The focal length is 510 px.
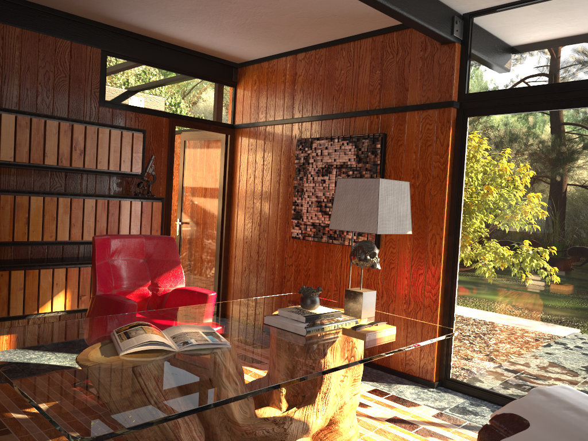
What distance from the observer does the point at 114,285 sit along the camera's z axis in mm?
3137

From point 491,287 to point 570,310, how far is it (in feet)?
1.57

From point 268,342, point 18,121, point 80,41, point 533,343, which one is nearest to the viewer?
point 268,342

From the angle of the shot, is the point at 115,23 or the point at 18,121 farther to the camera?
the point at 115,23

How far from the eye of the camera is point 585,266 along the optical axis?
294 cm

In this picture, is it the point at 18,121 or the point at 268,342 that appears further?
the point at 18,121

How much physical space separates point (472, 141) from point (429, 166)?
1.07 ft

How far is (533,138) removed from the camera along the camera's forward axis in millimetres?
3156

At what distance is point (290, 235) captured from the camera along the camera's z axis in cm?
454

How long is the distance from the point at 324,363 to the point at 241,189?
333 centimetres

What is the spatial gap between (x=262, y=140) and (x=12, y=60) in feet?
6.96

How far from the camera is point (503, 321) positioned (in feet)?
10.7

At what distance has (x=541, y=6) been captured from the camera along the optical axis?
3.14 meters

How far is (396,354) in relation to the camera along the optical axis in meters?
3.74

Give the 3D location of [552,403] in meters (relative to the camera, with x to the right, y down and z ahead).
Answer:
(0.97, 0.69, 1.91)

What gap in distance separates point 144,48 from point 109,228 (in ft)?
5.30

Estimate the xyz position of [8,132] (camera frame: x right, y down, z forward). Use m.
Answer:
(-1.91, -0.59, 3.40)

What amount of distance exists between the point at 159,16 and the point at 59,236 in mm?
1810

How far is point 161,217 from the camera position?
4.28 m

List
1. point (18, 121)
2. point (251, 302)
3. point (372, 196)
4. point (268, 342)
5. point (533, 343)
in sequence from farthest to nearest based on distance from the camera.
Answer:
point (18, 121) → point (533, 343) → point (251, 302) → point (372, 196) → point (268, 342)

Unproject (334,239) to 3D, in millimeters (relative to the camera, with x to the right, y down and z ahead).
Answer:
(325, 155, 4093)

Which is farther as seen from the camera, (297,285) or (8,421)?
(297,285)

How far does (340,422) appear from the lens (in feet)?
8.36
